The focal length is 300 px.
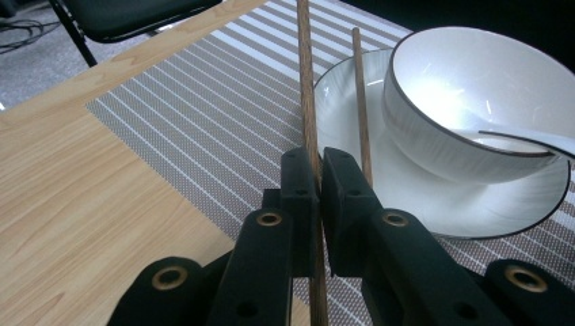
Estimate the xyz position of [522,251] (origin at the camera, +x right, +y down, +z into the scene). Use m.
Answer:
(0.151, 0.057, 0.188)

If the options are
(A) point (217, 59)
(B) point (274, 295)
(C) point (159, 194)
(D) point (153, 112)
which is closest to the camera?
(B) point (274, 295)

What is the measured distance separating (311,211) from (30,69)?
162.8 cm

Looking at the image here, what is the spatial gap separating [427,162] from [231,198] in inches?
5.16

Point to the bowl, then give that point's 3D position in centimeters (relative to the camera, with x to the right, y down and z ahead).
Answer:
(468, 102), at (13.1, -4.4, 21.2)

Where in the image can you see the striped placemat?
(204, 116)

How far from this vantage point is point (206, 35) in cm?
33.0

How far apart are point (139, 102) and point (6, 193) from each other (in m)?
0.12

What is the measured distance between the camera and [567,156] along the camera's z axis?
5.23 inches

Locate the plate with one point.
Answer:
[353, 107]

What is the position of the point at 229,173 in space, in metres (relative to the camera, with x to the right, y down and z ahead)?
(-0.044, 0.007, 0.222)

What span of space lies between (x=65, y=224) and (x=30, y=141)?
9.5 centimetres

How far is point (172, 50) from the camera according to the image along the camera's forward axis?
31.4 cm

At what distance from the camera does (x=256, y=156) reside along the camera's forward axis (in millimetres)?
231

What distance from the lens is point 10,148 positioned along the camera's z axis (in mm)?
236

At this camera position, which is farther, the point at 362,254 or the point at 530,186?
the point at 530,186

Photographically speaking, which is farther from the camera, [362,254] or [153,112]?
[153,112]

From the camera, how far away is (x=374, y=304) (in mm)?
72

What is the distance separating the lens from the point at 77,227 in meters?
0.20

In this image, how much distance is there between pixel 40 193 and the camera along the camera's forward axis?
0.21 m
